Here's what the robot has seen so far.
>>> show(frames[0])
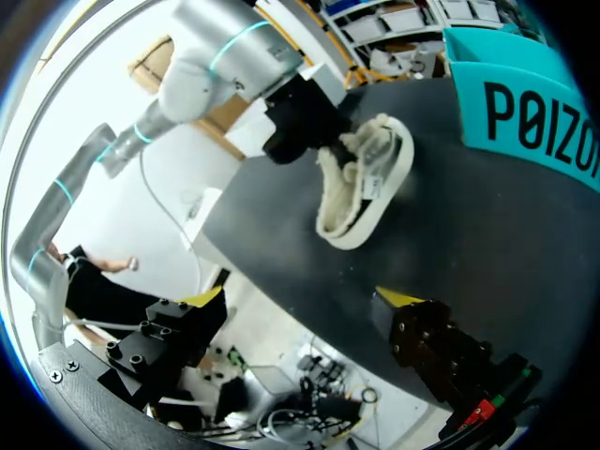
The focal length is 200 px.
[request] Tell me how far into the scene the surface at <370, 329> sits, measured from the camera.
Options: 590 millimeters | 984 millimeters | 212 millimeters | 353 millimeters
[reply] 212 millimeters
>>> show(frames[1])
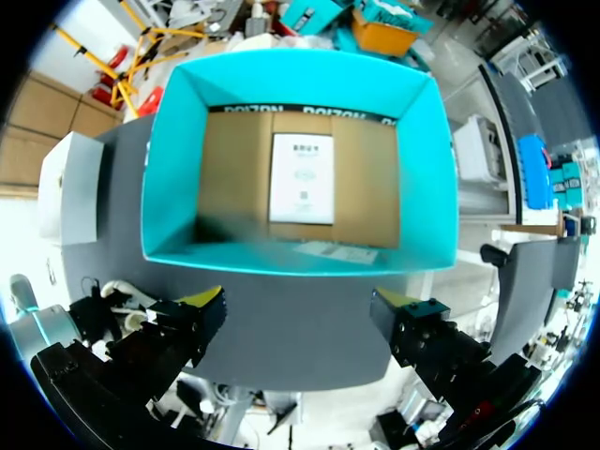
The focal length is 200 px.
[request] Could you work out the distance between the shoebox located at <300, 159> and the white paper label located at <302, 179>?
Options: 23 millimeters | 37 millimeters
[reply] 37 millimeters
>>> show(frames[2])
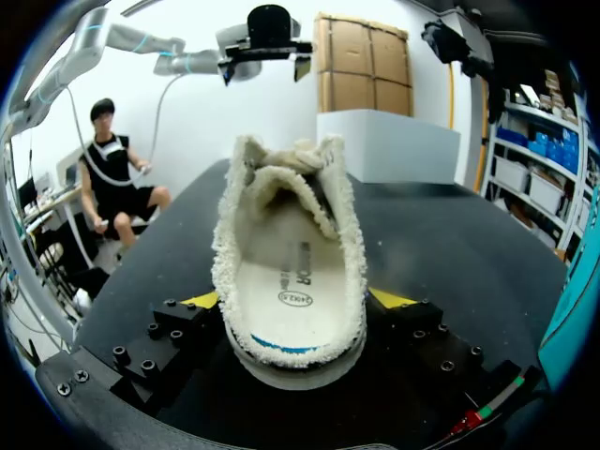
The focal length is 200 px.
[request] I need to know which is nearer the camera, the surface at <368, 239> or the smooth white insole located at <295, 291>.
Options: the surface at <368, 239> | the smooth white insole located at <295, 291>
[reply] the smooth white insole located at <295, 291>
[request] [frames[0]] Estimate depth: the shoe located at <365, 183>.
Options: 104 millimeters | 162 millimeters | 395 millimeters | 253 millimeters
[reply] 253 millimeters
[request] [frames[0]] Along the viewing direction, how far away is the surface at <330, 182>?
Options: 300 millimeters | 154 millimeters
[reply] 300 millimeters
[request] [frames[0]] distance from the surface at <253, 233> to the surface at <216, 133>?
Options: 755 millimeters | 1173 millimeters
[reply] 1173 millimeters
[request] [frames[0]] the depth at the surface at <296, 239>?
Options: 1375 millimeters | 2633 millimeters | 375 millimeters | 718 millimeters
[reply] 375 millimeters
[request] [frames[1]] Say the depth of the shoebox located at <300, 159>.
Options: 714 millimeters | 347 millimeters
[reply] 347 millimeters
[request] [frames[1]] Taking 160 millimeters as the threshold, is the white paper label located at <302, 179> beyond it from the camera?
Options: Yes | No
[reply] Yes
